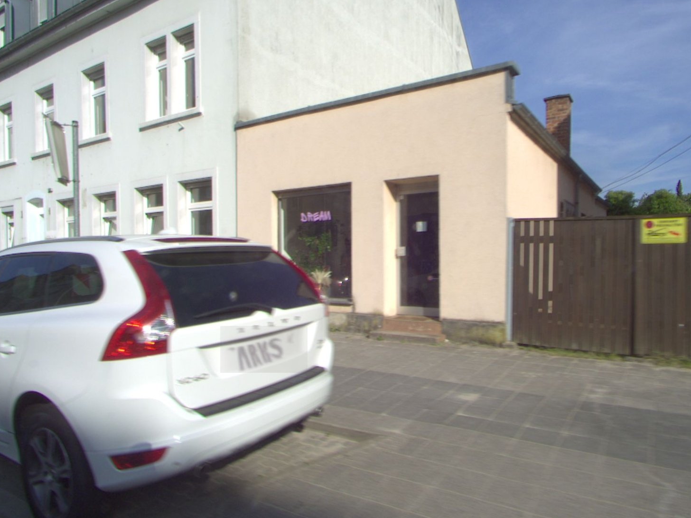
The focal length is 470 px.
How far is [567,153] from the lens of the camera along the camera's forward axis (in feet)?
30.0

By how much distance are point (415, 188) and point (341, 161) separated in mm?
1395

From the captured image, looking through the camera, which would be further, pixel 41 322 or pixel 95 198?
pixel 95 198

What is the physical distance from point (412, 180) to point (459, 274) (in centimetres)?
165

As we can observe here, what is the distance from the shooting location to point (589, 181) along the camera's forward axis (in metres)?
12.0

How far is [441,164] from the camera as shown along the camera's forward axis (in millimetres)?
7048

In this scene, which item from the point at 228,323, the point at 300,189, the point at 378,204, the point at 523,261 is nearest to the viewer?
the point at 228,323

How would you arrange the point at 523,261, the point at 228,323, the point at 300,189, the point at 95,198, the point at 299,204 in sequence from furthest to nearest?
the point at 95,198 > the point at 299,204 > the point at 300,189 > the point at 523,261 > the point at 228,323

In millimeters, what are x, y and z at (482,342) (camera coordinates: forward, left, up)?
(6626, -1999, -1161)

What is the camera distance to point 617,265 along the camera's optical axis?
564cm

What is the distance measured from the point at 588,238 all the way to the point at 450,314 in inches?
86.5

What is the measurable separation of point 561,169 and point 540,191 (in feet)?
6.73

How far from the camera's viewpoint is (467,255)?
22.3 feet

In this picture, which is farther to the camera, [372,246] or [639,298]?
[372,246]

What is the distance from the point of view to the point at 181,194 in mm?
10901

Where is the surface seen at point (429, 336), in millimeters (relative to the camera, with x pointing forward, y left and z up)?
(6960, -1282, -1123)

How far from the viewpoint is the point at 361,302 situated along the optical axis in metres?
7.92

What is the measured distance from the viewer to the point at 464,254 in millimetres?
6835

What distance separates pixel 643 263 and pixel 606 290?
53 cm

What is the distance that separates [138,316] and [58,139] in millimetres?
6241

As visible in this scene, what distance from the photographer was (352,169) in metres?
7.97

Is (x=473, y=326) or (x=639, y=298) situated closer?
(x=639, y=298)

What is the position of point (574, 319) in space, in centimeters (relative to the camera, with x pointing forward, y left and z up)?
(594, -303, -77)
